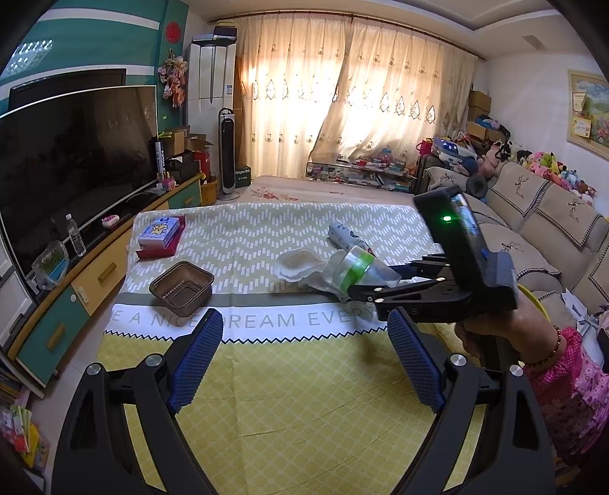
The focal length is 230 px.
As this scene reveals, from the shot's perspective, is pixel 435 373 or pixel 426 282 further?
pixel 426 282

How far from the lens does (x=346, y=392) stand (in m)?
0.189

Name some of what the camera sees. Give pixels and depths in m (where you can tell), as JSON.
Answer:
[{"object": "sofa", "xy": [533, 236]}, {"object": "water bottle", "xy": [76, 236]}, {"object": "large TV", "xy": [76, 160]}, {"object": "red tray", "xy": [157, 253], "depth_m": 0.325}, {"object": "brown plastic tray", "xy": [182, 288], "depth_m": 0.281}]

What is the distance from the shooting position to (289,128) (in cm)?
252.5

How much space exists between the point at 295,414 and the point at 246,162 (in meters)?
2.933

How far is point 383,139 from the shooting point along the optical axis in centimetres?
251.4

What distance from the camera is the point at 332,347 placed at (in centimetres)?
23.2

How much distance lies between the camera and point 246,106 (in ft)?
7.793

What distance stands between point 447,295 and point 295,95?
2.834m

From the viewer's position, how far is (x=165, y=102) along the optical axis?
64.27 inches

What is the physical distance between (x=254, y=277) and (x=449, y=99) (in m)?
3.168

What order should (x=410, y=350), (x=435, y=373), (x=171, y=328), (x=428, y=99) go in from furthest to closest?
1. (x=428, y=99)
2. (x=171, y=328)
3. (x=410, y=350)
4. (x=435, y=373)

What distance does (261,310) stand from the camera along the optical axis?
0.267 m

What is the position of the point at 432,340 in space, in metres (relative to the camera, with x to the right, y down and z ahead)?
(0.053, 0.037, 0.080)

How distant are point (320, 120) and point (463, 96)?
1.911 metres

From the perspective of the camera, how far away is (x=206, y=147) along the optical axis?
6.747 ft

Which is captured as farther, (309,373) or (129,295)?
(129,295)

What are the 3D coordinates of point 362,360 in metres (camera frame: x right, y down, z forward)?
(0.062, 0.114, 0.219)
